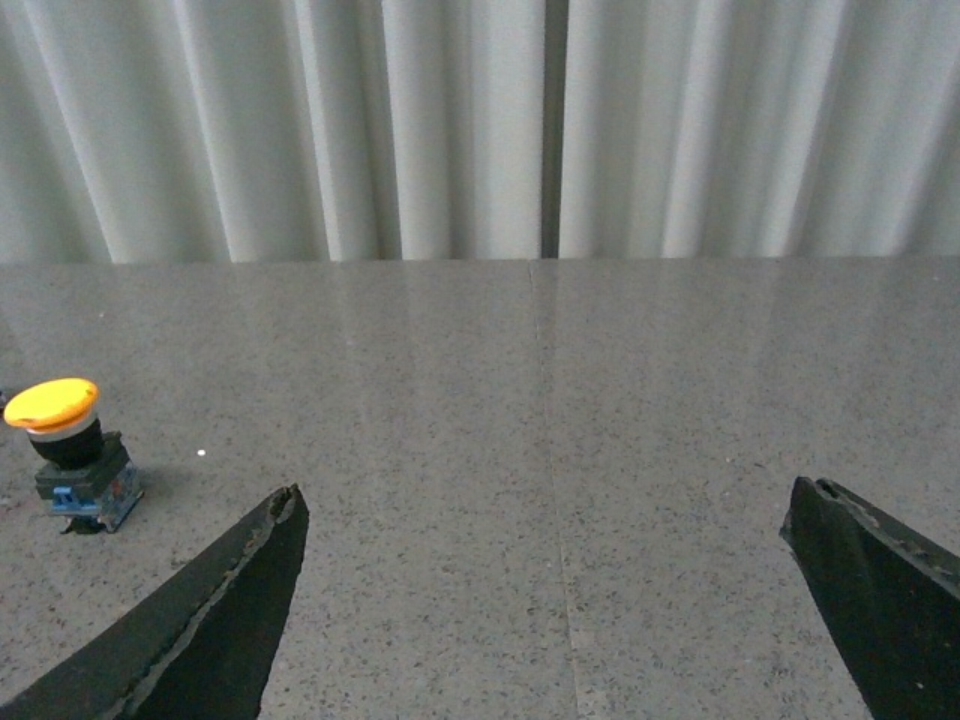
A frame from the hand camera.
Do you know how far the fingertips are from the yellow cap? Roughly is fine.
I'd put it at 283 mm.
